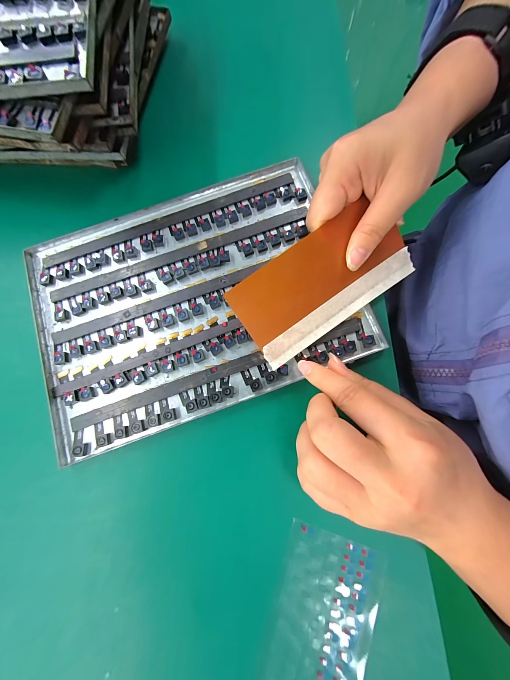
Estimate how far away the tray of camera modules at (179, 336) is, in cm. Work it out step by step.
Endpoints: (53, 439), (377, 320)
Physical span ~ 28.0 cm
Span in the image = sqrt((377 - 53)**2 + (439 - 320)**2) = 345 px
Focal length ~ 240 px
Depth = focal length * physical span / span in the image = 240 * 28.0 / 345 = 19.5 cm
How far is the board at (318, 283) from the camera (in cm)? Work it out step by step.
Endpoints: (247, 333), (397, 227)
Physical span ~ 13.0 cm
Span in the image = sqrt((397 - 247)**2 + (333 - 227)**2) = 184 px
Depth = focal length * physical span / span in the image = 240 * 13.0 / 184 = 17.0 cm
